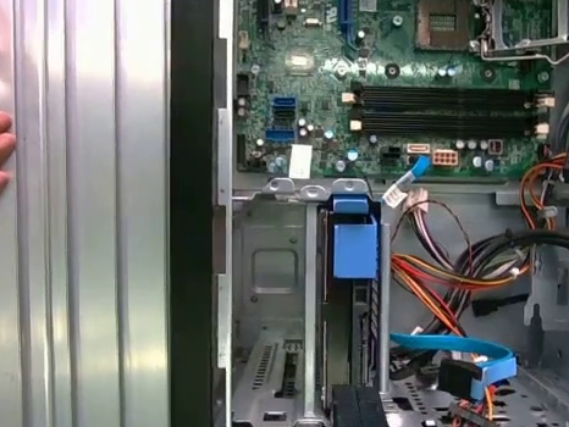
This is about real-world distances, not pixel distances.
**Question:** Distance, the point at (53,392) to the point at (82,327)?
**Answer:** 60 millimetres

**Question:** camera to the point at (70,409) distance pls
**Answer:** 404 millimetres

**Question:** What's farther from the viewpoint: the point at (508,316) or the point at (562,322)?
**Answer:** the point at (508,316)

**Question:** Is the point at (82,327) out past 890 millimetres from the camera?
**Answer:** no

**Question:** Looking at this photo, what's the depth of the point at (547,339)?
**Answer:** 359 millimetres

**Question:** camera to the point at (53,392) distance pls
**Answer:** 405 millimetres

